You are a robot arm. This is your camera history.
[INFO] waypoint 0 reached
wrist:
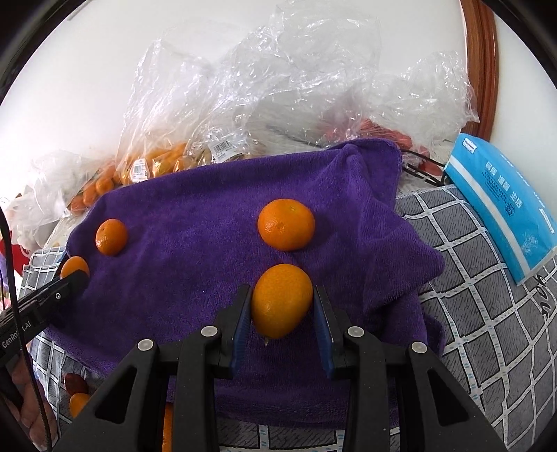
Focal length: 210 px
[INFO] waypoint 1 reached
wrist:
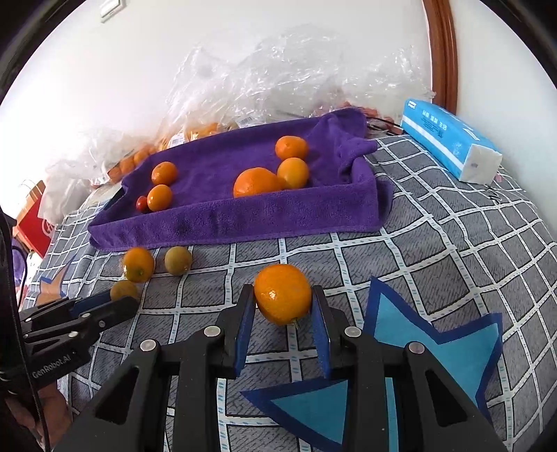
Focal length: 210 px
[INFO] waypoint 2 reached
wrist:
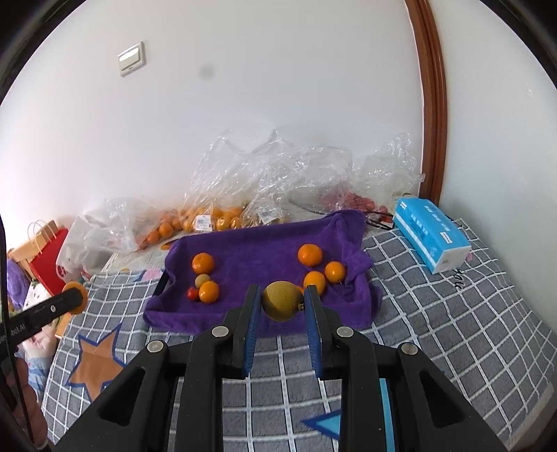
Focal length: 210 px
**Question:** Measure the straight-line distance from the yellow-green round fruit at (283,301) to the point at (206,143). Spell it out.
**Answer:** forty-nine centimetres

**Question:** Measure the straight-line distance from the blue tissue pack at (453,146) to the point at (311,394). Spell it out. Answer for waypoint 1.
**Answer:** twenty-eight centimetres

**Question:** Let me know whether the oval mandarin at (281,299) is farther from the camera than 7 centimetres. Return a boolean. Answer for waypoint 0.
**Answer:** true

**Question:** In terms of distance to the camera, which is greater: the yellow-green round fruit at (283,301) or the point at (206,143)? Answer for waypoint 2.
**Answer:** the point at (206,143)

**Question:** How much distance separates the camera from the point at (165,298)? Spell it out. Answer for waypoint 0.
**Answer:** fourteen centimetres

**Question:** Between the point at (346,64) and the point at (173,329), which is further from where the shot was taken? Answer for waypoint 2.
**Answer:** the point at (346,64)

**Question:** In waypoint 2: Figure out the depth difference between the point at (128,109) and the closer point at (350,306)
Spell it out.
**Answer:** fifteen centimetres

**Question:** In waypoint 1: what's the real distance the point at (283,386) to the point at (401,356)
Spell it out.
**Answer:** six centimetres

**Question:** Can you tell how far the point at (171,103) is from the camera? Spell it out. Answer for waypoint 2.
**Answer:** forty-one centimetres

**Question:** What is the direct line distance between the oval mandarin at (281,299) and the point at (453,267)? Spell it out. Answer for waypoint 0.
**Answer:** fourteen centimetres

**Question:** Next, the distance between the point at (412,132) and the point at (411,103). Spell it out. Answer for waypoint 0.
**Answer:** five centimetres

